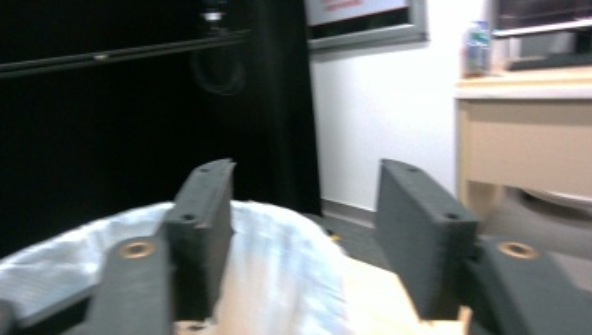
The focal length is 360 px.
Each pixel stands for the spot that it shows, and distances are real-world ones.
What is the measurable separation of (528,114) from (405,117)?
46.3cm

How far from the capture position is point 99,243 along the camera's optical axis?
27.2cm

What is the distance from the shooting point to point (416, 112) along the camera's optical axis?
157.3 cm

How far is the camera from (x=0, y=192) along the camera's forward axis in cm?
105.1

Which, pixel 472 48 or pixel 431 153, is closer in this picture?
pixel 472 48

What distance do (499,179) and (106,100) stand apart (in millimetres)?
1526

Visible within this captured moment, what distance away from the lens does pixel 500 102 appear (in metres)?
1.35

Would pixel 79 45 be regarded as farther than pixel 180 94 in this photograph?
No

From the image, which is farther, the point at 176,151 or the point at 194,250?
the point at 176,151

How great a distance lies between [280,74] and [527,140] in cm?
100.0

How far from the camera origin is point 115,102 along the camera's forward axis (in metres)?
1.26

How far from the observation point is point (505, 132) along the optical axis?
54.12 inches

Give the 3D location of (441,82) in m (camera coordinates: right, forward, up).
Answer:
(0.581, 1.460, 0.340)

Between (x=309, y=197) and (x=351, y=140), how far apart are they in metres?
0.36

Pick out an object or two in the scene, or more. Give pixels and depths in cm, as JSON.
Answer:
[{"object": "pale bag", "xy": [273, 288], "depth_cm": 25.9}]

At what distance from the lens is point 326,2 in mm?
1634

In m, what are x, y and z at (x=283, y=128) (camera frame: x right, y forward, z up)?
(-0.061, 1.707, 0.185)

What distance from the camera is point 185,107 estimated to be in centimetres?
147.5
